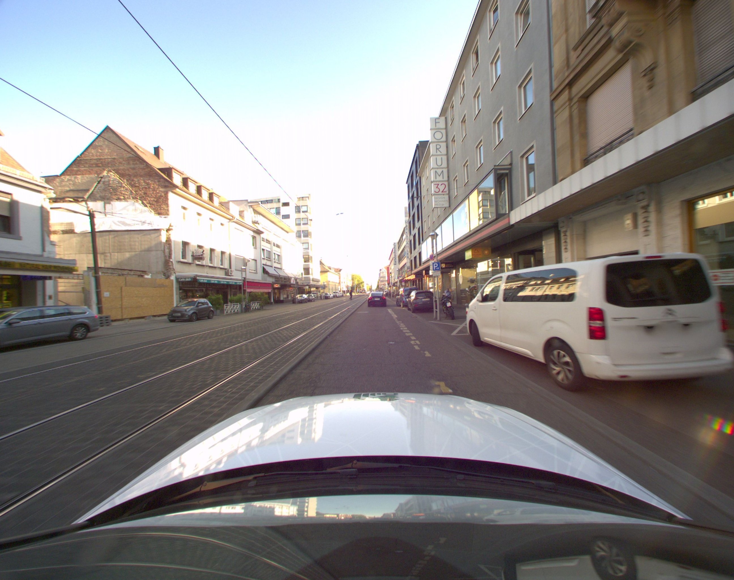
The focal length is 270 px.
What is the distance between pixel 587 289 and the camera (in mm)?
3696

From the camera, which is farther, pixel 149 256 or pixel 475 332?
pixel 149 256

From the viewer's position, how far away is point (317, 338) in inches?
339

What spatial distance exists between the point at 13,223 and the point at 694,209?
24539mm

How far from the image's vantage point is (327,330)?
1053cm

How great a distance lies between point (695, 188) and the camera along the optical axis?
5457 millimetres

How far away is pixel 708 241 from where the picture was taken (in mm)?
6398

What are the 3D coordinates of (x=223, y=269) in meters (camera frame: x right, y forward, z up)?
(-16.14, 29.83, 2.03)

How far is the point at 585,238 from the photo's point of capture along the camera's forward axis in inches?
342

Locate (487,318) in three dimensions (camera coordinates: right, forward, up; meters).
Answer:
(2.71, 6.46, -0.69)

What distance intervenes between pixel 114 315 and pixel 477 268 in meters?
23.1

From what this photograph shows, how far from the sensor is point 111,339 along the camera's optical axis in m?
11.5

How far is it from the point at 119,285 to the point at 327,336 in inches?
672

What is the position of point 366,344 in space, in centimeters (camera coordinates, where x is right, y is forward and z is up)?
(-16, 795, -161)

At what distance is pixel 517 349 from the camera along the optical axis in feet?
17.1

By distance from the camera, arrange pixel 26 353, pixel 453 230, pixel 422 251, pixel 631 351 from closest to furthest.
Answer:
pixel 631 351 → pixel 26 353 → pixel 453 230 → pixel 422 251

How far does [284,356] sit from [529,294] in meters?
5.22

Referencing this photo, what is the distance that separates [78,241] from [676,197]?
3438 centimetres

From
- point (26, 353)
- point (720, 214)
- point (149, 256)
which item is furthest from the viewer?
point (149, 256)

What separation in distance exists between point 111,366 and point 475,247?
14.2 metres

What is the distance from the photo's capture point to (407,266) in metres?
49.9

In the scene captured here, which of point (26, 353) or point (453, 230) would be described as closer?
point (26, 353)
